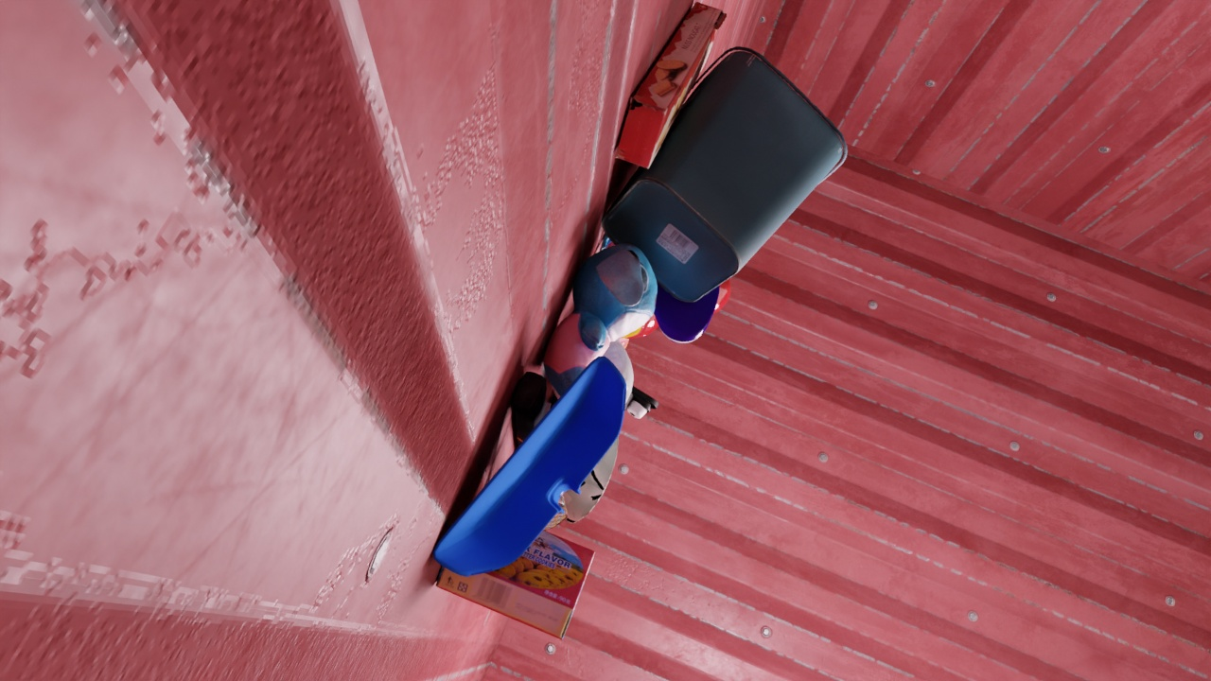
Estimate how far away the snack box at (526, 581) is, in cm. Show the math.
Edge pixels: (442, 568), (571, 620)
Real size ≈ 15.2 cm
Size in pixels = √((571 − 442)² + (620 − 568)²) = 139 px
Focal length ≈ 870 px
Distance from the camera = focal length × real size ÷ size in pixels = 870 × 15.2 ÷ 139 = 95.1 cm
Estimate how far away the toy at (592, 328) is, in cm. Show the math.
Edge pixels: (542, 362), (651, 267)
Real size ≈ 16.8 cm
Size in pixels = √((651 − 542)² + (362 − 267)²) = 145 px
Distance from the camera = focal length × real size ÷ size in pixels = 870 × 16.8 ÷ 145 = 100.8 cm
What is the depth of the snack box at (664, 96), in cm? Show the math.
Edge pixels: (708, 5), (624, 161)
Real size ≈ 19.7 cm
Size in pixels = √((708 − 624)² + (161 − 5)²) = 177 px
Distance from the camera = focal length × real size ÷ size in pixels = 870 × 19.7 ÷ 177 = 96.8 cm
